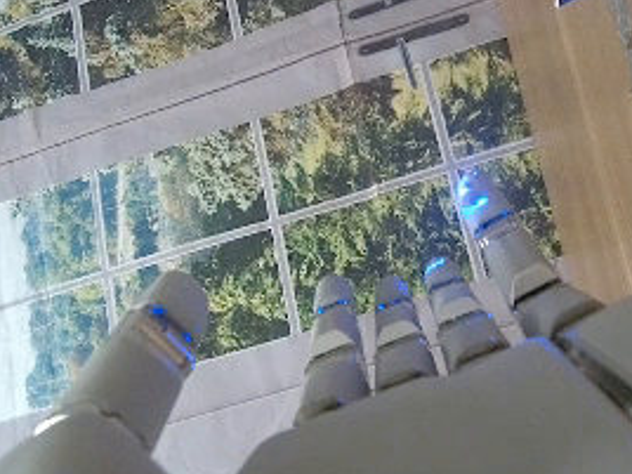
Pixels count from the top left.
1. Between the spot at (444,22) and the spot at (20,152), which is at greater depth?
spot at (20,152)
2. Work out how far the spot at (274,100) is from the camera's viewpoint. Use inches. No need to be exact.
24
3. Distance of the spot at (295,104) from the lens? Use inches. No need to be exact.
23
4. Determine whether the spot at (83,109) or the spot at (593,168) is closer to the camera.
spot at (593,168)
5. Estimate the camera's range to the spot at (472,277). Use inches. No need to be exact.
20
